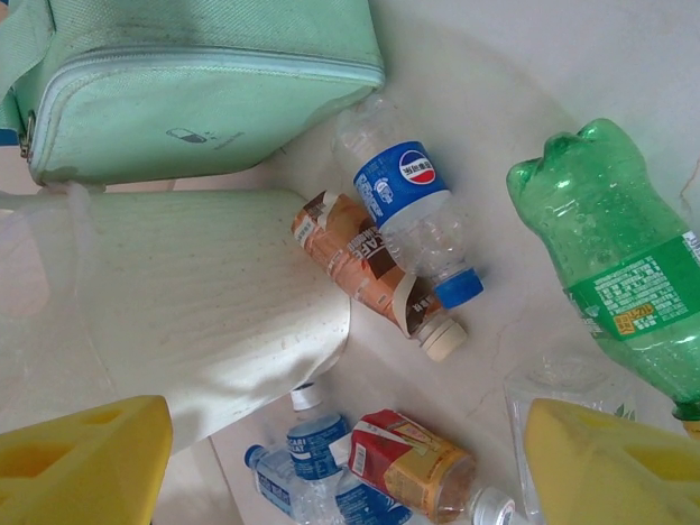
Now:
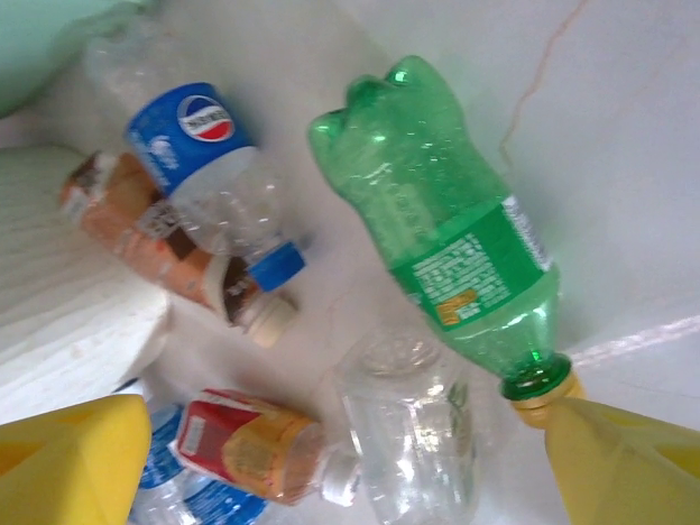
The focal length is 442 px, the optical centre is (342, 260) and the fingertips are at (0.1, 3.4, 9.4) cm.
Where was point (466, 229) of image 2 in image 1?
[646, 252]
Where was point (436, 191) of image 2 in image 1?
[619, 221]
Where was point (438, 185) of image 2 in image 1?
[621, 217]
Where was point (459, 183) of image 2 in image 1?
[641, 216]
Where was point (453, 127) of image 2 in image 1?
[637, 172]
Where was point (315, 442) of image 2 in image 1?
[467, 475]
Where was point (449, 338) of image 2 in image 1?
[621, 352]
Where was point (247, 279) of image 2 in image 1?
[428, 299]
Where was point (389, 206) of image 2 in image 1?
[574, 233]
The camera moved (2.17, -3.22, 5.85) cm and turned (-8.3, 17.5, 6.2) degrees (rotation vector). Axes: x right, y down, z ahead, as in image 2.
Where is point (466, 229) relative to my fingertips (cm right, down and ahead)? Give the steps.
In image 1: (646, 252)
Lens distortion: small
With the camera's turn undone = (646, 252) rotated by (8.3, -17.5, -6.2) degrees = (475, 170)
Shift in y = 170 - 229 = -59 px
Pixels from centre = 170 - 260 = -90 px
Depth = (focal length * move down - pixels from centre * move ahead) / shift = (442 * (-3.22) - (-90) * 5.85) / (-59) = (-1423.24 - (-526.5)) / (-59) = -896.74 / (-59) = 15.2 cm
Right of the camera = (x - centre x) * depth / focal length = (466 - 342) * 15.2 / 442 = 4.3 cm
Down from the camera = (y - centre y) * depth / focal length = (229 - 260) * 15.2 / 442 = -1.1 cm
Offset = (right, down, depth) - fingertips = (4.3, -1.1, 15.2) - (0.1, 3.4, 9.4) = (4.2, -4.5, 5.8) cm
Would the fingertips close on that exact spot? no
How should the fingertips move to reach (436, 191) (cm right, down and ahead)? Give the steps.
In image 1: (619, 221)
Lens distortion: small
With the camera's turn undone = (619, 221) rotated by (8.3, -17.5, -6.2) degrees = (453, 144)
Shift in y = 144 - 191 = -47 px
Pixels from centre = 144 - 260 = -116 px
Depth = (focal length * move down - pixels from centre * move ahead) / shift = (442 * (-3.22) - (-116) * 5.85) / (-47) = (-1423.24 - (-678.6)) / (-47) = -744.64 / (-47) = 15.8 cm
Right of the camera = (x - centre x) * depth / focal length = (436 - 342) * 15.8 / 442 = 3.4 cm
Down from the camera = (y - centre y) * depth / focal length = (191 - 260) * 15.8 / 442 = -2.5 cm
Offset = (right, down, depth) - fingertips = (3.4, -2.5, 15.8) - (0.1, 3.4, 9.4) = (3.3, -5.9, 6.4) cm
Would the fingertips close on that exact spot? no
